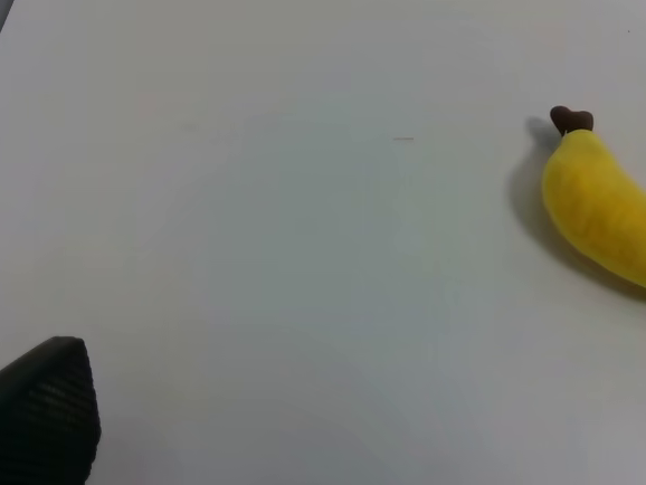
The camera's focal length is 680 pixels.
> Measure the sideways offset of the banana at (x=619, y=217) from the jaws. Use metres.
right: 0.145
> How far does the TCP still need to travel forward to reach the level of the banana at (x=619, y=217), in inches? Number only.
9.6
